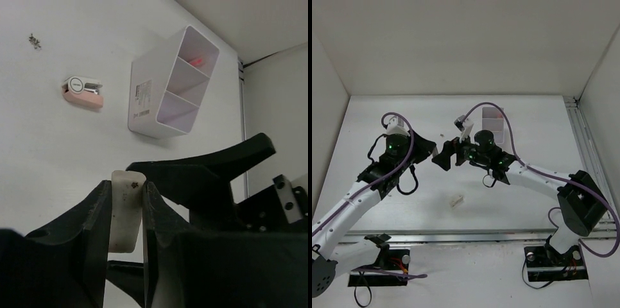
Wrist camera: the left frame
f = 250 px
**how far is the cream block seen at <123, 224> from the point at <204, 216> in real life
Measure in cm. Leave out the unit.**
10.5

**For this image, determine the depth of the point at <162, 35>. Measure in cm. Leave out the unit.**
55.9

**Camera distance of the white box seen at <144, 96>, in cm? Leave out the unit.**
43.1

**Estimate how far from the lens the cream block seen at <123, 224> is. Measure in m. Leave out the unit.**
0.147

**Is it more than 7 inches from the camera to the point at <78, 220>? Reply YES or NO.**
NO.

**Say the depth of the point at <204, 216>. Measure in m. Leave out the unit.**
0.229

